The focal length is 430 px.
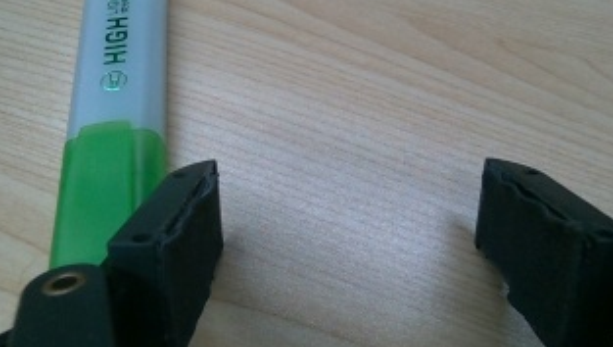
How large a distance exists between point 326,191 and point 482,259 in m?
0.044

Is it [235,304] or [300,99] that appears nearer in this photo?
[235,304]

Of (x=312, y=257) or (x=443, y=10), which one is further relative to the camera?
(x=443, y=10)

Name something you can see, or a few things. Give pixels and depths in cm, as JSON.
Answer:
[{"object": "highlighter pen", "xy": [114, 87], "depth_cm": 11.7}]

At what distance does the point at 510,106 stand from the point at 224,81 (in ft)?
0.295

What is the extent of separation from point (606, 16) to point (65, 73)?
0.612 ft

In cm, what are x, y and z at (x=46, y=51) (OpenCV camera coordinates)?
(-8.8, -4.1, 14.2)

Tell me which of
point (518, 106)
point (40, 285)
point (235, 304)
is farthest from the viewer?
point (518, 106)

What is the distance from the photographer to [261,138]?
0.126m

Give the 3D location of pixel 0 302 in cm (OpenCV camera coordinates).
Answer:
(-7.3, 3.1, 10.4)

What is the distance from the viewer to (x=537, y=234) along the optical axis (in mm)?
71

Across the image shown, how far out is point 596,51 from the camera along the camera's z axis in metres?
0.139

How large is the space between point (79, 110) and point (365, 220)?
8.2cm

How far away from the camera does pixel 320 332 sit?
0.100 m

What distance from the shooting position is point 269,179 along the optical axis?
0.119m

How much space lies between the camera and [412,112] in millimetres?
129

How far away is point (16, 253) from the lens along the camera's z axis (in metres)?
0.109

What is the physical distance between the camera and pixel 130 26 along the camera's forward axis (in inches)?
5.03
